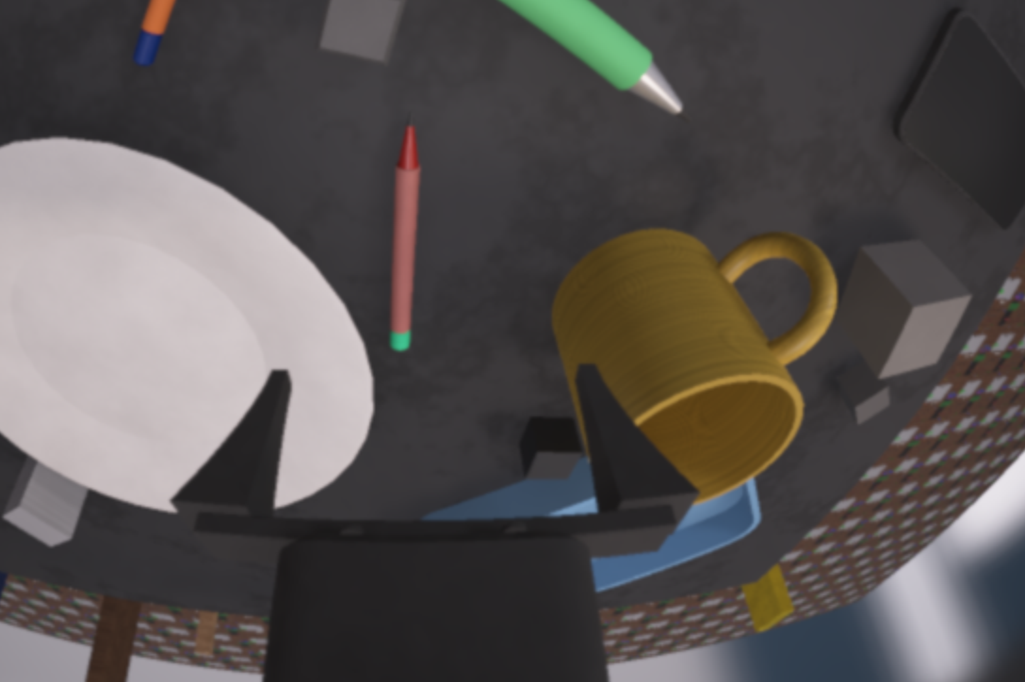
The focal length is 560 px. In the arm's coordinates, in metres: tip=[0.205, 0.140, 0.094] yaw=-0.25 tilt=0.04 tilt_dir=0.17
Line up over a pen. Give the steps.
Pen: at (404, 238)
Where the gripper would land: (426, 232)
Gap right in the picture: about -0.008 m
Gap up in the picture: about 0.003 m
Picture right, in the arm's axes = (cos(yaw), sin(yaw)) = (cos(-0.25), sin(-0.25)) = (0.969, -0.247)
Picture up, in the arm's axes = (-sin(yaw), cos(yaw)) = (0.247, 0.969)
Move = gap right * picture right + gap up * picture up = -0.008 * (0.969, -0.247) + 0.003 * (0.247, 0.969) = (-0.007, 0.005) m
Goal = tip + move = (0.205, 0.140) + (-0.007, 0.005) = (0.198, 0.145) m
Length of the move = sqrt((-0.007)^2 + 0.005^2) = 0.009 m
Already lined up (within 0.02 m)? 0.009 < 0.02, so yes
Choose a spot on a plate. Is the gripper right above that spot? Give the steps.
Plate: at (132, 319)
Where the gripper would land: (426, 232)
Gap right in the picture: about -0.136 m
Gap up in the picture: about -0.035 m
Picture right, in the arm's axes = (cos(yaw), sin(yaw)) = (cos(-0.25), sin(-0.25)) = (0.969, -0.247)
Picture up, in the arm's axes = (-sin(yaw), cos(yaw)) = (0.247, 0.969)
Move = gap right * picture right + gap up * picture up = -0.136 * (0.969, -0.247) + (-0.035) * (0.247, 0.969) = (-0.140, 0.000) m
Goal = tip + move = (0.205, 0.140) + (-0.140, 0.000) = (0.065, 0.140) m
Length of the move = sqrt((-0.140)^2 + 0.000^2) = 0.140 m
Lined up (within 0.02 m)? 0.140 >= 0.02, so no
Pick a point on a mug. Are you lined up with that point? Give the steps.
Mug: at (690, 343)
Where the gripper would land: (426, 232)
Gap right in the picture: about 0.084 m
Gap up in the picture: about -0.002 m
Picture right, in the arm's axes = (cos(yaw), sin(yaw)) = (cos(-0.25), sin(-0.25)) = (0.969, -0.247)
Picture up, in the arm's axes = (-sin(yaw), cos(yaw)) = (0.247, 0.969)
Move = gap right * picture right + gap up * picture up = 0.084 * (0.969, -0.247) + (-0.002) * (0.247, 0.969) = (0.081, -0.023) m
Goal = tip + move = (0.205, 0.140) + (0.081, -0.023) = (0.286, 0.117) m
Length of the move = sqrt(0.081^2 + (-0.023)^2) = 0.084 m
Lined up (within 0.02 m)? 0.084 >= 0.02, so no
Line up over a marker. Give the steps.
Marker: at (568, 19)
Where the gripper would land: (426, 232)
Gap right in the picture: about 0.044 m
Gap up in the picture: about 0.086 m
Picture right, in the arm's axes = (cos(yaw), sin(yaw)) = (cos(-0.25), sin(-0.25)) = (0.969, -0.247)
Picture up, in the arm's axes = (-sin(yaw), cos(yaw)) = (0.247, 0.969)
Move = gap right * picture right + gap up * picture up = 0.044 * (0.969, -0.247) + 0.086 * (0.247, 0.969) = (0.064, 0.072) m
Goal = tip + move = (0.205, 0.140) + (0.064, 0.072) = (0.269, 0.212) m
Length of the move = sqrt(0.064^2 + 0.072^2) = 0.096 m
Already lined up (within 0.02 m)? 0.096 >= 0.02, so no
